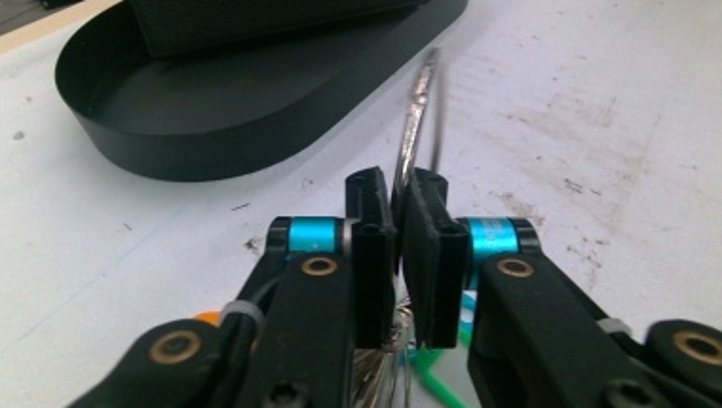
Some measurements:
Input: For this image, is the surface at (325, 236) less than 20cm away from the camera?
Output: yes
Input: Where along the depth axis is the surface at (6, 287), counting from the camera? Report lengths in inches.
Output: 6.4in
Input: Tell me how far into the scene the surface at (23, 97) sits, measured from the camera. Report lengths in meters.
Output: 0.240m
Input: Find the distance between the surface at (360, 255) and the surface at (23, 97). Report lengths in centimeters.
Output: 26.6cm
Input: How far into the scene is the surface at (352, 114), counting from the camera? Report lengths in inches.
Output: 8.8in
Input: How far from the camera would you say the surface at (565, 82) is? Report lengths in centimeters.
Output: 23.7cm
